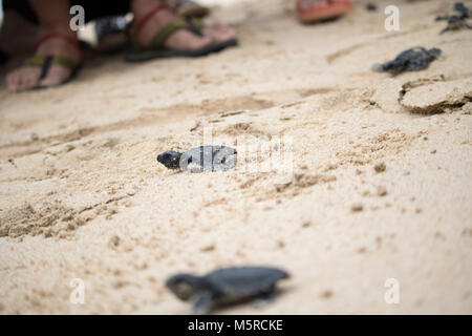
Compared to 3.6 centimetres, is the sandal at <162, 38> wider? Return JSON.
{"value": true}
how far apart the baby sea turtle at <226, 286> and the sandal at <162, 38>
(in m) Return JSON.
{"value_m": 0.541}
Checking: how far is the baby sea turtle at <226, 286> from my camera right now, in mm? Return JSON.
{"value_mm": 294}
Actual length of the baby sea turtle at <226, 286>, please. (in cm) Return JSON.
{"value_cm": 7.1}
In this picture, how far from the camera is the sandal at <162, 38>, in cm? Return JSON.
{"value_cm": 74.8}
